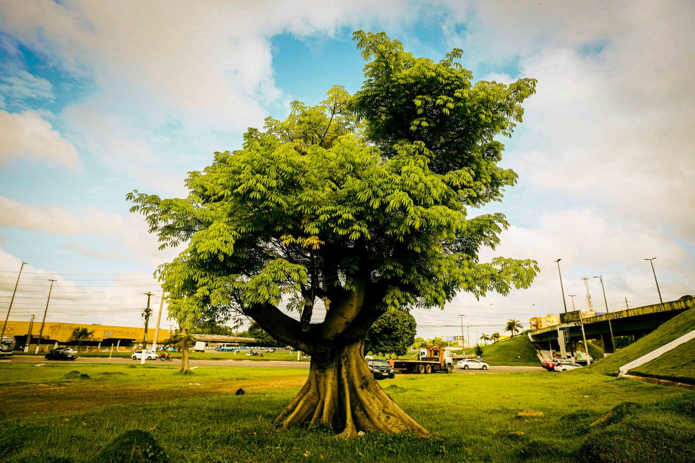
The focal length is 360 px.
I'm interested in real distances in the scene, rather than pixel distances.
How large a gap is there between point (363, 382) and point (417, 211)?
5.34 m

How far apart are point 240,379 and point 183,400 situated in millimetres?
13350

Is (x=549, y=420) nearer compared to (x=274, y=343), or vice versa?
(x=549, y=420)

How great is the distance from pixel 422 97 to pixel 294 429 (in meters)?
9.45

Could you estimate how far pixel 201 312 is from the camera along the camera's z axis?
870cm

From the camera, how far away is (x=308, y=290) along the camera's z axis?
33.4 ft

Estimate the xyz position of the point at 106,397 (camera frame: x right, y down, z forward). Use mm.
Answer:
(-10382, 7128, 15633)

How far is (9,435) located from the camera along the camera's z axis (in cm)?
779

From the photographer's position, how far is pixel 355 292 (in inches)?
381

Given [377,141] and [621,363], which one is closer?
[377,141]

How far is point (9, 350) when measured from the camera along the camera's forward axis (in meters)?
51.4

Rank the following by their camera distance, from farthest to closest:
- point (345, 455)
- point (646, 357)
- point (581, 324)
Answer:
point (581, 324), point (646, 357), point (345, 455)

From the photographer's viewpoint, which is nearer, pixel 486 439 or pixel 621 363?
pixel 486 439

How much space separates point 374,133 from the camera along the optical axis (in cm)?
1191

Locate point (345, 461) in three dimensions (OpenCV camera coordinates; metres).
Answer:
(-0.03, 4.24, 6.70)

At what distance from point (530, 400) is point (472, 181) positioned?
11210 mm

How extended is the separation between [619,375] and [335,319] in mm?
21028

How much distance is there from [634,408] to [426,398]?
34.4 feet

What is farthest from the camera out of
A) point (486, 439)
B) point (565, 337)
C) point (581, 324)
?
point (565, 337)

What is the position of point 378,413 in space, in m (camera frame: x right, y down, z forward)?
(0.79, 4.71, 9.38)

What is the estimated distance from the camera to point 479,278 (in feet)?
30.3

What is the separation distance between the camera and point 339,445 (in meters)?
7.73

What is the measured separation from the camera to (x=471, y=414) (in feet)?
39.8
